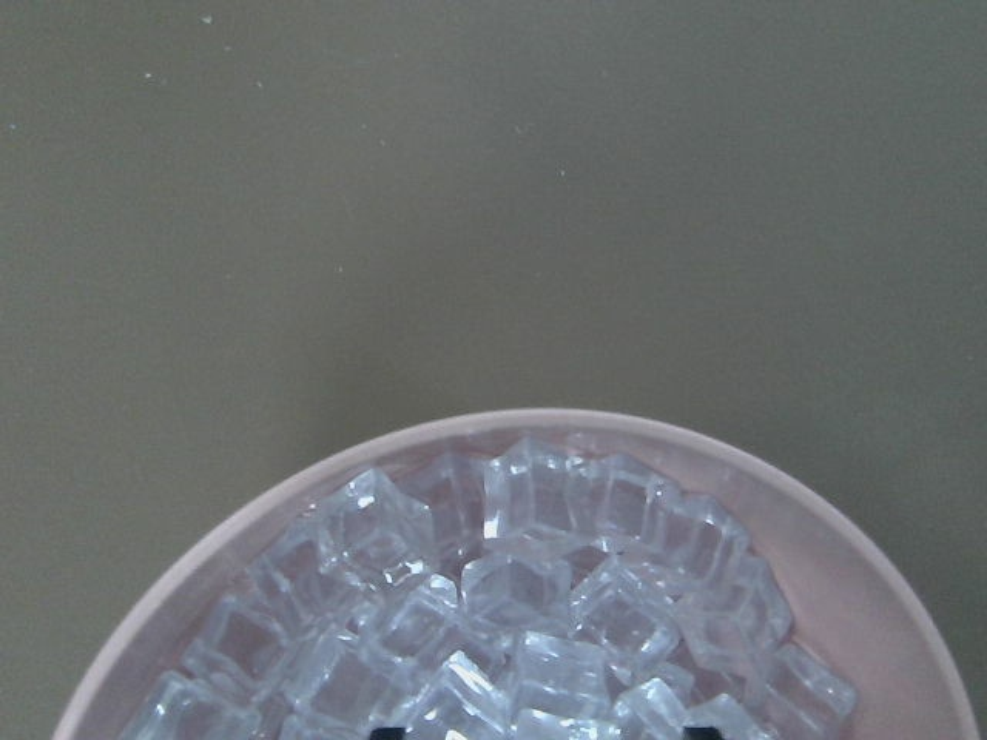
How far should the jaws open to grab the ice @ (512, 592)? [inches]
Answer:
0.7in
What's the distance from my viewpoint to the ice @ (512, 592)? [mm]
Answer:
180mm
